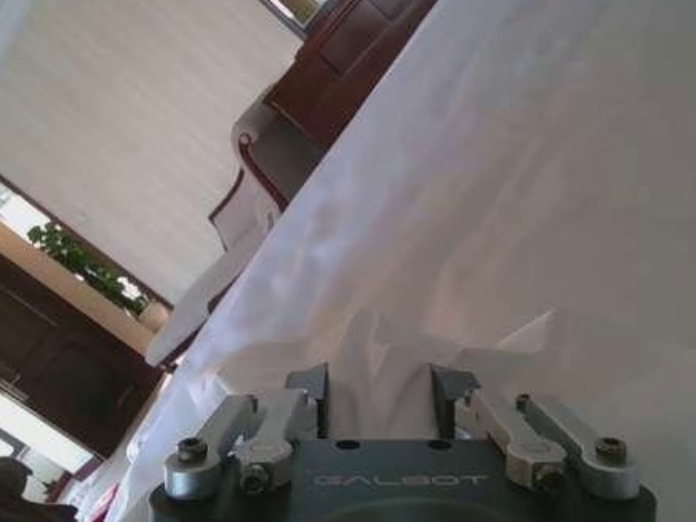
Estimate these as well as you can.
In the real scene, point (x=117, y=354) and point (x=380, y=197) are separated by 5.0 m, point to point.
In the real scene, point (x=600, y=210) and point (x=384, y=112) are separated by 0.3 m, point to point.
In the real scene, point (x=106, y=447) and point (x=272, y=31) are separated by 3.3 m, point to point.
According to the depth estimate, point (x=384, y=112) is 0.6 m from the camera.
